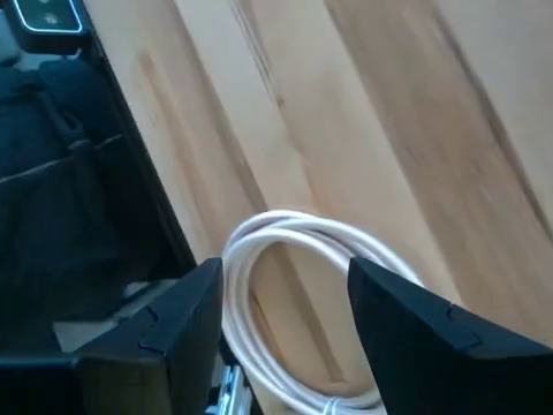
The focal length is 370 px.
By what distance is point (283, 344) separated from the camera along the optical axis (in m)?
0.274

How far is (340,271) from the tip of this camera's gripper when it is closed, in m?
0.111

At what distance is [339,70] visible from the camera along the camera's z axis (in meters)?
0.192

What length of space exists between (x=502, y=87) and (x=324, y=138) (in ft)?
0.280

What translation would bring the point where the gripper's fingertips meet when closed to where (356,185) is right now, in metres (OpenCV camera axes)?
(0.038, -0.031, 0.094)

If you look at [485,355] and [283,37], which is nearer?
[485,355]

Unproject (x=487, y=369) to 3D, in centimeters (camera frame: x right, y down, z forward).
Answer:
(3.0, 2.3, 5.5)

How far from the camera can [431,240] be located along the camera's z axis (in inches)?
7.36

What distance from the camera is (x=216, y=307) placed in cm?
9.0

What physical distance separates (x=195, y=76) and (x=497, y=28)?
7.08 inches

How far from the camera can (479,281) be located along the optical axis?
17.8 cm

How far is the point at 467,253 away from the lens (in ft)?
0.585

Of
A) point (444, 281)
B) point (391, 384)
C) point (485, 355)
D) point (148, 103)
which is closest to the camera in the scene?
point (485, 355)

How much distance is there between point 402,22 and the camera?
168 millimetres

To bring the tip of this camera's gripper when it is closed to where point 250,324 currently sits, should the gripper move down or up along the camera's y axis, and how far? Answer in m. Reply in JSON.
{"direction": "down", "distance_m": 0.071}

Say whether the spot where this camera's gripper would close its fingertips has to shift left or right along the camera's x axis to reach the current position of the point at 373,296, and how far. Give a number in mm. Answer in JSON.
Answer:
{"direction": "right", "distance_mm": 18}

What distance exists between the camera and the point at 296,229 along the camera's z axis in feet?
0.742

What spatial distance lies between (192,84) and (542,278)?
228mm

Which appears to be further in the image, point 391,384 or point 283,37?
point 283,37

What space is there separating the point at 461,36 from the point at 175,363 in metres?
0.164

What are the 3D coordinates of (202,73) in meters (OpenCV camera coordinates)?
(-0.051, -0.091, 0.252)

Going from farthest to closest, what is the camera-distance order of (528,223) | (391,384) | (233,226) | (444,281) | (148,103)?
(148,103) > (233,226) > (444,281) > (528,223) > (391,384)

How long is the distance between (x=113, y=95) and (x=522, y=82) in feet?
0.987

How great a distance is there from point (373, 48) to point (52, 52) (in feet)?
0.863

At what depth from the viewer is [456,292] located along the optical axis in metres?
0.186

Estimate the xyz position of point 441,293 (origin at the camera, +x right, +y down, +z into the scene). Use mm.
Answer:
(83, 43, 191)

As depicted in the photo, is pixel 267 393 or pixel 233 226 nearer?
pixel 233 226
